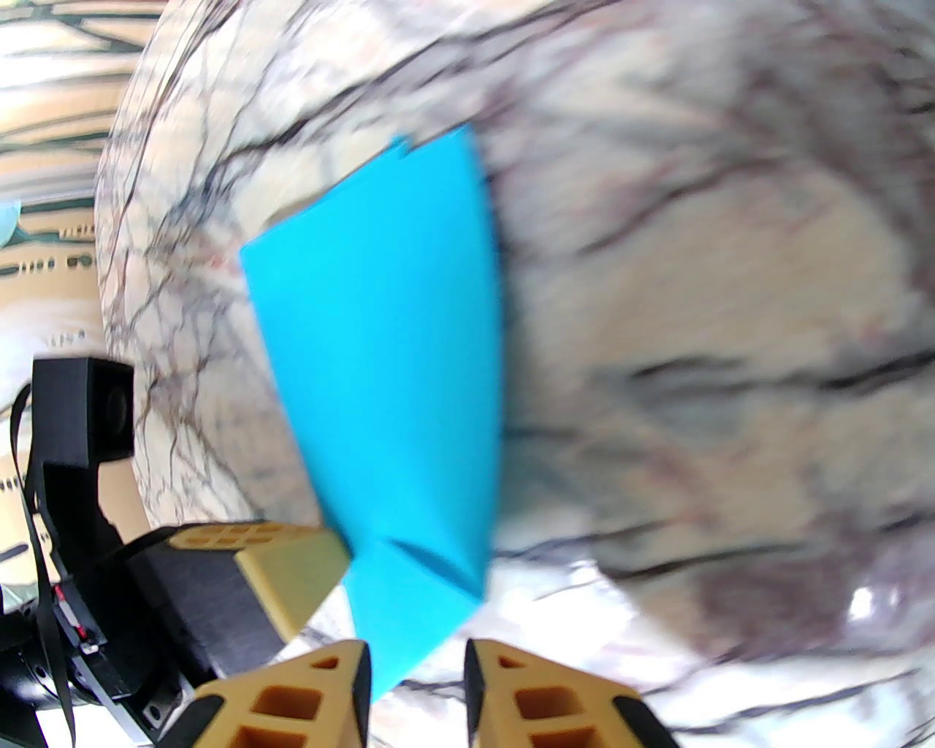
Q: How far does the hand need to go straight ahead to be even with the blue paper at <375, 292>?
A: 6.8 cm along the approach axis.
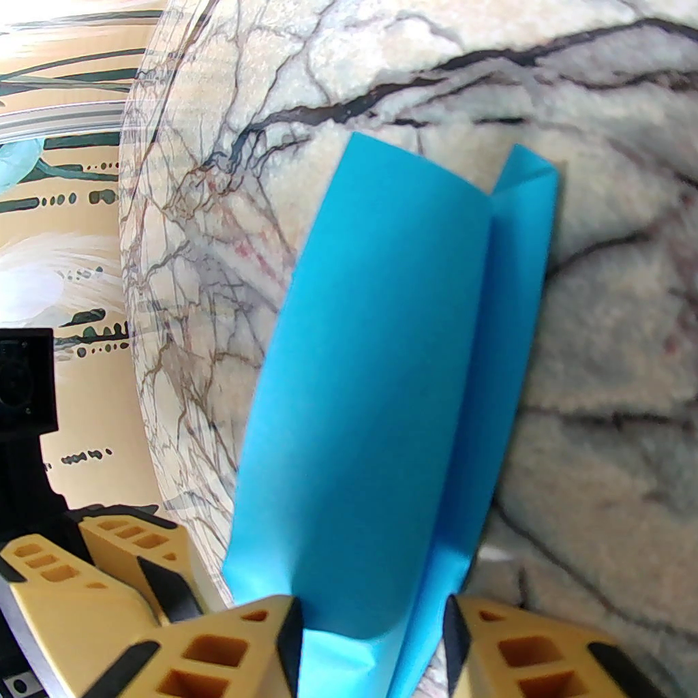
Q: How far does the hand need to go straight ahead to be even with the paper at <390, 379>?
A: 0.7 cm along the approach axis.
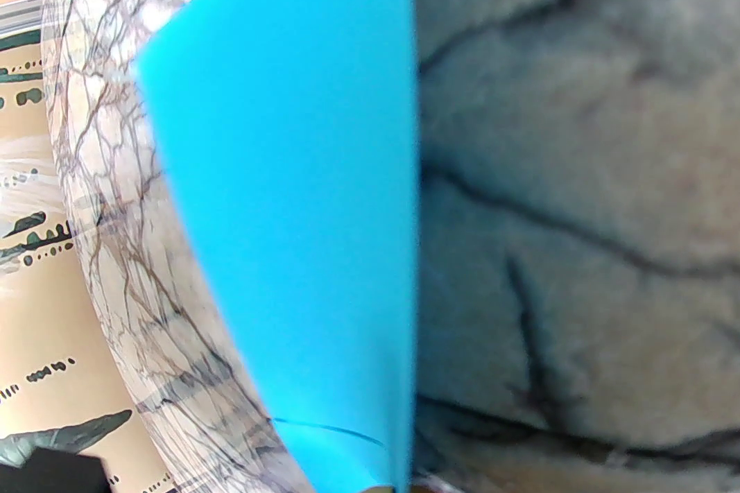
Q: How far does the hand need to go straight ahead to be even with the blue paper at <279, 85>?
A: 3.7 cm along the approach axis.
